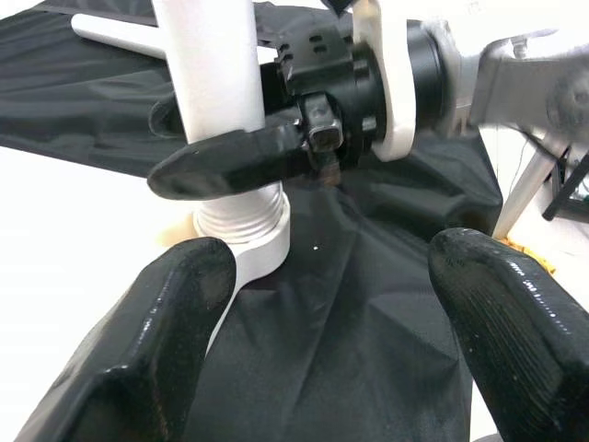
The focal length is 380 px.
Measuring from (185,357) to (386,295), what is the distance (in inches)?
6.93

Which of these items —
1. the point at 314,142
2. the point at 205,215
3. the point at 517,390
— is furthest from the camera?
the point at 205,215

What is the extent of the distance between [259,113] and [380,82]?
0.053 metres

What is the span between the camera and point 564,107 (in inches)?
5.86

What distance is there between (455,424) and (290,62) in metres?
0.187

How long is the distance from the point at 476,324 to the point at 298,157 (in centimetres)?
9.6

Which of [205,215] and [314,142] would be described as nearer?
[314,142]

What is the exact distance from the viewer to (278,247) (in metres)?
0.225

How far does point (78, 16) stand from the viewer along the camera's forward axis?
0.412m

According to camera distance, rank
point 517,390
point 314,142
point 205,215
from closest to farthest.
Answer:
1. point 517,390
2. point 314,142
3. point 205,215

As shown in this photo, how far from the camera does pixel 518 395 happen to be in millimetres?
64

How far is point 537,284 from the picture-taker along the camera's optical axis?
0.064m

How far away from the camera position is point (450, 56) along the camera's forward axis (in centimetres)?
15.0

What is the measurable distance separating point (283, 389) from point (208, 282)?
0.130 meters

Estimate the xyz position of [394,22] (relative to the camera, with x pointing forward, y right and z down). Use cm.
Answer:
(13.7, 3.3, -7.3)

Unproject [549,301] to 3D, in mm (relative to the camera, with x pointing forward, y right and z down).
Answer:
(61, 40, 13)

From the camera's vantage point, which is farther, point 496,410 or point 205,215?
point 205,215

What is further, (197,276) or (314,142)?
(314,142)

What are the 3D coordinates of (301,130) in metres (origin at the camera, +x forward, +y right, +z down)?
(0.147, -0.001, -0.035)

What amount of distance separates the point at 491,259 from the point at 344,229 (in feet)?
0.618

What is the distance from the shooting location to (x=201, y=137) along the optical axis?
0.155 meters

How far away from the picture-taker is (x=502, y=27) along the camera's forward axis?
5.81 inches

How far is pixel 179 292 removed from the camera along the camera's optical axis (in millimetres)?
70
